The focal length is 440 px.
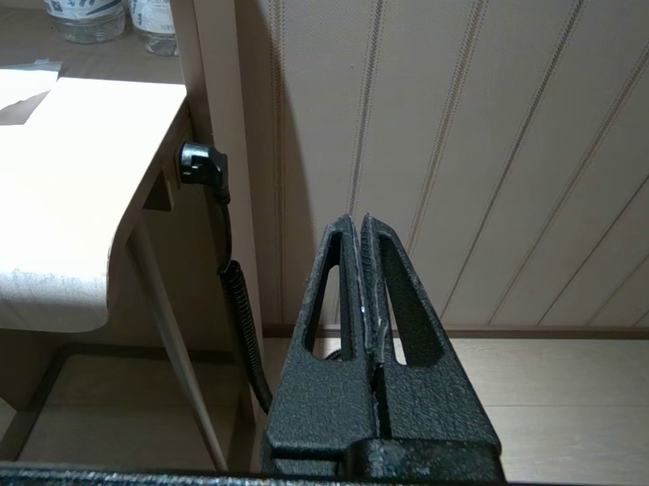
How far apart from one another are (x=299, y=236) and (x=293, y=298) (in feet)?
0.702

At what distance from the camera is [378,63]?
584mm

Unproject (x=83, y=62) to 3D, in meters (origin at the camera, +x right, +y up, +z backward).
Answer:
(-0.226, 0.170, -0.404)

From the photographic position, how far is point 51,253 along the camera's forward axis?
0.246 m

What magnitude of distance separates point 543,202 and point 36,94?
2.424ft

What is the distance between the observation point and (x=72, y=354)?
107.2 centimetres

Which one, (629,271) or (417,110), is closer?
(417,110)

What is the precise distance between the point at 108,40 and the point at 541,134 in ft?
1.934

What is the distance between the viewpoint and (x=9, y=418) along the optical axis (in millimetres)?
965

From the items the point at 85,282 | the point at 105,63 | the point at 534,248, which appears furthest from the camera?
the point at 534,248

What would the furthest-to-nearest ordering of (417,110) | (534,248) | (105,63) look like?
(534,248)
(417,110)
(105,63)

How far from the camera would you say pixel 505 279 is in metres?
0.926

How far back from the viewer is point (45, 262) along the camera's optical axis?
244 mm

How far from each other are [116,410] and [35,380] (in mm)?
204

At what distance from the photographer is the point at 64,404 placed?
0.994 m

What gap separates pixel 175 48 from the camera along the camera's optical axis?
1.374 ft

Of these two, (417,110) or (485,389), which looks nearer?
(417,110)

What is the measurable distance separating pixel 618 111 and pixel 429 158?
0.269 metres

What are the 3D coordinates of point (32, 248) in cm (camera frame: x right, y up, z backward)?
(-16.7, -0.3, -24.6)

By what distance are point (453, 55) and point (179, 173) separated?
15.86 inches

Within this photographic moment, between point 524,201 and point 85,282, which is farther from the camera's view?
point 524,201

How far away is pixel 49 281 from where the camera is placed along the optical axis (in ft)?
0.799

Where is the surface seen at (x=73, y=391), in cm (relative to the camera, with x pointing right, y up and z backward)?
(-59.3, -35.0, -101.4)
